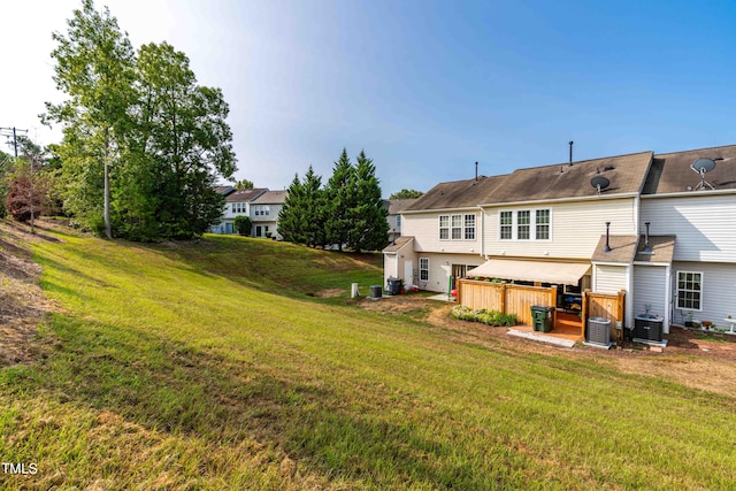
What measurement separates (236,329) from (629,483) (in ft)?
23.1

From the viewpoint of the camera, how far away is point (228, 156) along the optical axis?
1300 inches

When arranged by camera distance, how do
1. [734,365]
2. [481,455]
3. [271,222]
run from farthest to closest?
1. [271,222]
2. [734,365]
3. [481,455]

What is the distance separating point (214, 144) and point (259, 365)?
106ft

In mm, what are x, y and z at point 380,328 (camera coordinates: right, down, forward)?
(444, 3041, 11289)

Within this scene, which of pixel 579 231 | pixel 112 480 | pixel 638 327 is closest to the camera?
pixel 112 480

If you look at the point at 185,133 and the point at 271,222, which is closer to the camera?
the point at 185,133

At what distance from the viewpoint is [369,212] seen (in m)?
37.3

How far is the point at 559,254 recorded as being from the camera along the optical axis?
15.6 m

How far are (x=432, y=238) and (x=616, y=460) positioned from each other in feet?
59.6

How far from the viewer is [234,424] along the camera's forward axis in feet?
10.6

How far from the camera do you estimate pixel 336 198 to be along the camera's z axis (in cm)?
3766

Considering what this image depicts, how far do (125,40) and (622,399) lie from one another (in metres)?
36.2

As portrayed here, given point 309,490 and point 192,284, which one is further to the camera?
point 192,284

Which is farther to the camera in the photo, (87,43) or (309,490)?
(87,43)

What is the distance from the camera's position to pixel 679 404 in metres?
6.52

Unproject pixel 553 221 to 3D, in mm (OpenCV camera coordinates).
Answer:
(9589, -1247, 15867)

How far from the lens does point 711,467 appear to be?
390 centimetres

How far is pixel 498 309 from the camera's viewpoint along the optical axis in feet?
48.6

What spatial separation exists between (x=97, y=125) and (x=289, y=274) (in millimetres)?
18883

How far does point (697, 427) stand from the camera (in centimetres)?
527

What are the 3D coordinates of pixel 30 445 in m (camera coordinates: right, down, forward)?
(-2.65, 1.57, 2.41)

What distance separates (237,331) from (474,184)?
65.2ft
